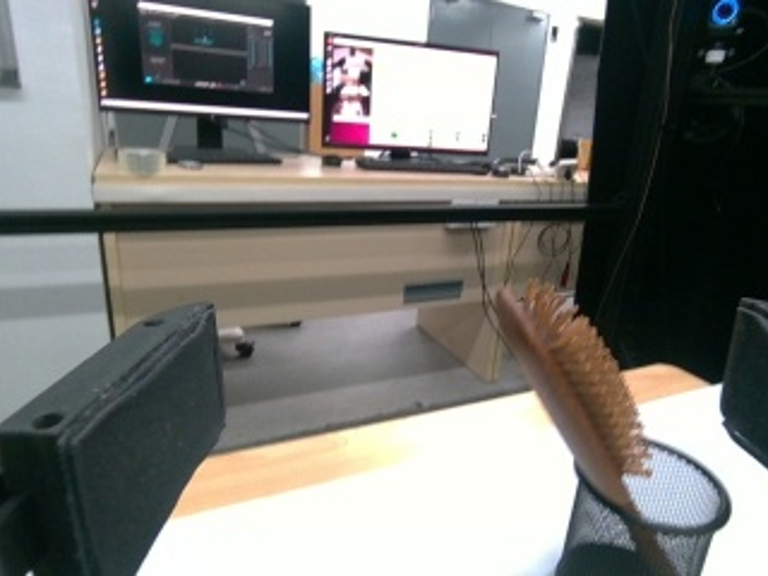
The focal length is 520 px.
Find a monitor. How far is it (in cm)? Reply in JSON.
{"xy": [406, 92], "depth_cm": 175.6}
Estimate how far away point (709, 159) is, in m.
1.43
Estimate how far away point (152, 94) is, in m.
1.52
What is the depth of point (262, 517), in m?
0.40
